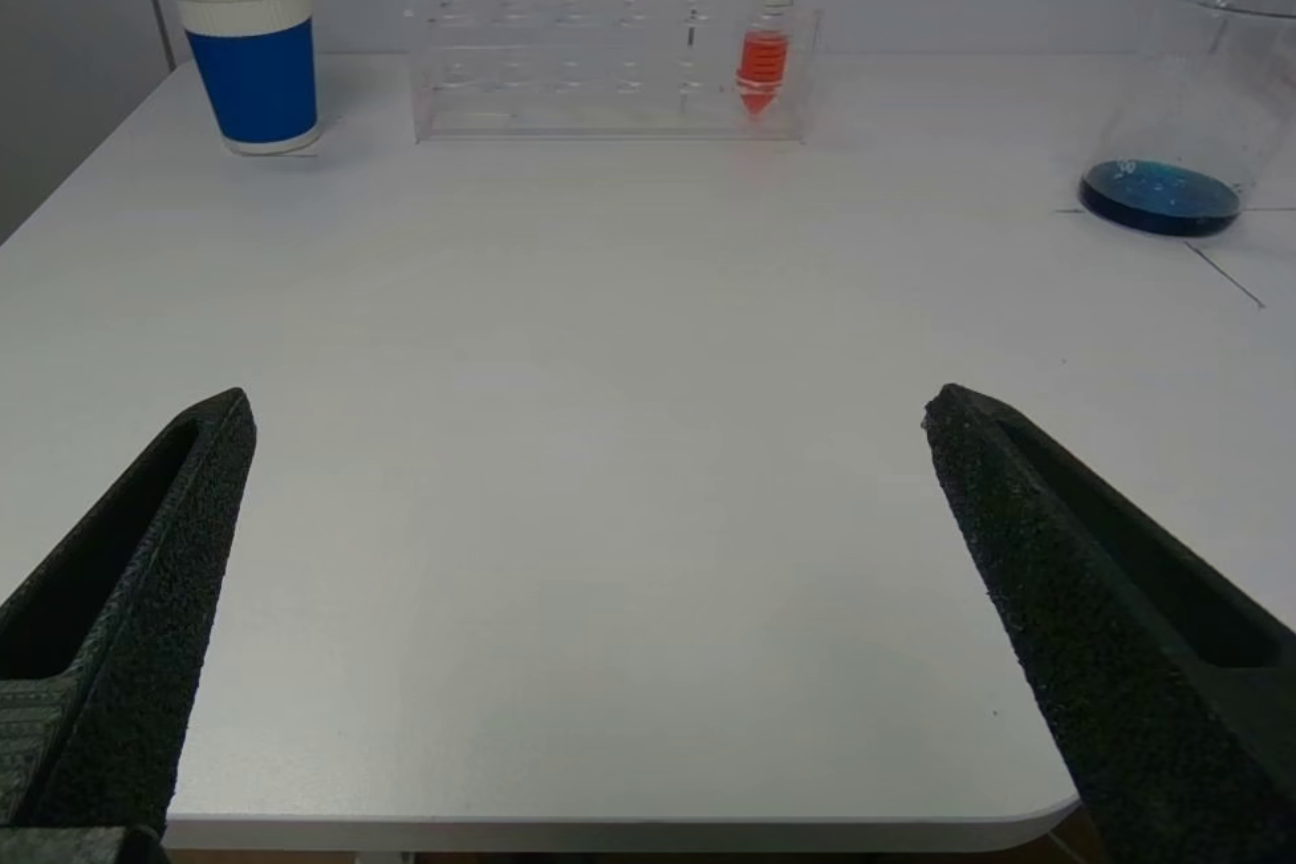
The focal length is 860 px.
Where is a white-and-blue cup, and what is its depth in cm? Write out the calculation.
Location: (247, 7)
Edges: (197, 62), (313, 55)
Size in the image = sqrt((313 - 197)**2 + (62 - 55)**2) = 116 px
Physical size ~ 6.5 cm
Depth = focal length * physical size / size in the image = 860 * 6.5 / 116 = 48.2 cm
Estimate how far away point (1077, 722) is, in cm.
8.6
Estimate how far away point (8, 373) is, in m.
0.346
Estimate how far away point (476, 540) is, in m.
0.277
